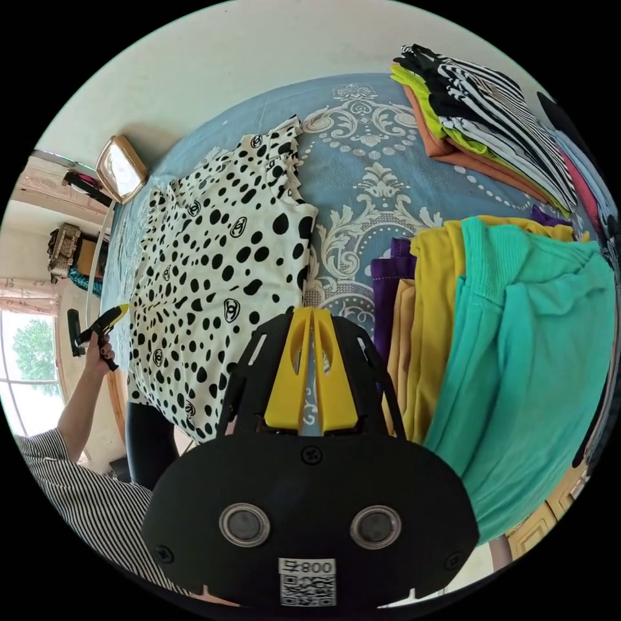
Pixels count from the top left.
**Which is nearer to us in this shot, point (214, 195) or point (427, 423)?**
point (427, 423)

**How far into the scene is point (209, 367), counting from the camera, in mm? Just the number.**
294

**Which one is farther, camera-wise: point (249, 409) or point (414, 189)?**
point (414, 189)

